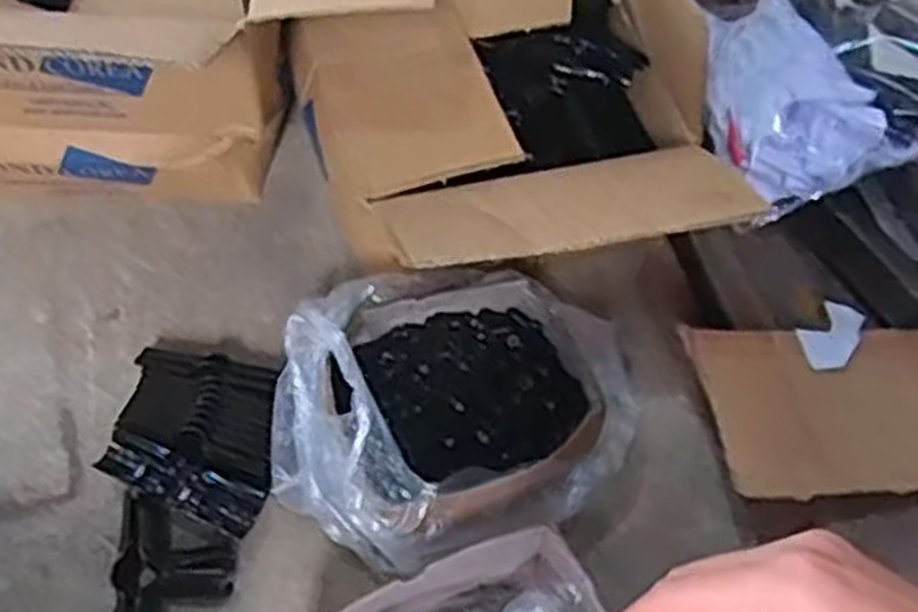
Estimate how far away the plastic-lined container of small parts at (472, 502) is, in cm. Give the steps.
Edges: (271, 422), (635, 422)
Actual span ~ 27.8 cm
Apparent span = 635 - 271 = 364 px
Focal length ~ 1020 px
Depth = focal length * actual span / apparent span = 1020 * 27.8 / 364 = 77.9 cm
